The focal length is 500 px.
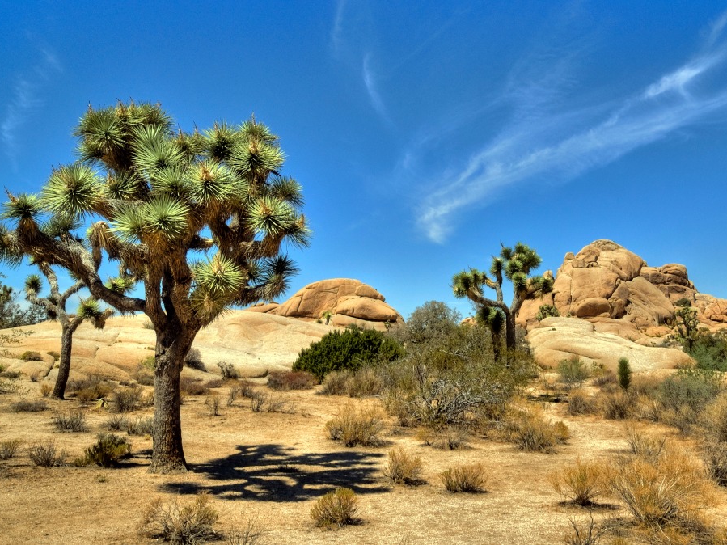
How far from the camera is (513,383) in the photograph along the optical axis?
13.8 m

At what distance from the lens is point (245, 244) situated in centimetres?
932

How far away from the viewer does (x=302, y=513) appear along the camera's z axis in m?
6.81

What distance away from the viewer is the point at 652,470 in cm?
631

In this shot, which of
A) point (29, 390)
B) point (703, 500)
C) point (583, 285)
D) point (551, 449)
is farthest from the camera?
point (583, 285)

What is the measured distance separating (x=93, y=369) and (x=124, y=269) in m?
10.4

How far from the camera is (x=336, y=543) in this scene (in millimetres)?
5591

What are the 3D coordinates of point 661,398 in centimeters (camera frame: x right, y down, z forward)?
(828, 350, 1414)

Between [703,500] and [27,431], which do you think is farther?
[27,431]

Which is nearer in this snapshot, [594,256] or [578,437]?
[578,437]

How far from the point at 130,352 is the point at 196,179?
20419 millimetres

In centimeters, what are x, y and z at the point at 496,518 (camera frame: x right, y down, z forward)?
(169, 315, 645)

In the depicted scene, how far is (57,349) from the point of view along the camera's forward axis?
80.2ft

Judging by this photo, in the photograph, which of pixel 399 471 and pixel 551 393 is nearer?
pixel 399 471

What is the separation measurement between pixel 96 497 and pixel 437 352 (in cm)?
946

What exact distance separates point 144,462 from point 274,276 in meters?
4.31

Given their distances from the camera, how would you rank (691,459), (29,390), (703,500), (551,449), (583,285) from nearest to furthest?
(703,500)
(691,459)
(551,449)
(29,390)
(583,285)

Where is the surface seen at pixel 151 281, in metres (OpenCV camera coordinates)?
(-3.65, 0.16, 8.54)

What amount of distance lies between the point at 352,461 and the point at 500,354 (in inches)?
323

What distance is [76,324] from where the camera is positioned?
52.1 ft

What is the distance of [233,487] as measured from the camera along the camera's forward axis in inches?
321

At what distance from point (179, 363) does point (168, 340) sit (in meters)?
0.47

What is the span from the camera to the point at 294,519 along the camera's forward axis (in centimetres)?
654
